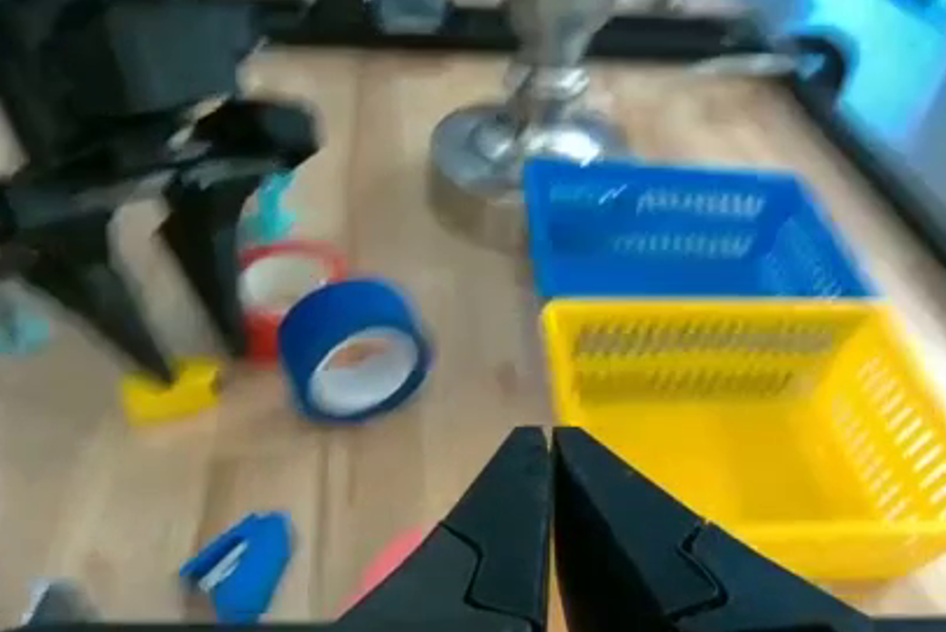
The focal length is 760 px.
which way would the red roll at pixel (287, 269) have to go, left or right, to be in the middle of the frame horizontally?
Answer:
right
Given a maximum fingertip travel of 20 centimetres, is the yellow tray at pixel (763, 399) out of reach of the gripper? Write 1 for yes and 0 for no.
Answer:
1
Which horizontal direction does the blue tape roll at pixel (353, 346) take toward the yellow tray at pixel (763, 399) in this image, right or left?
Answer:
right
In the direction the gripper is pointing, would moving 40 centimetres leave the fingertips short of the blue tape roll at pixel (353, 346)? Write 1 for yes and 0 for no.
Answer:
0
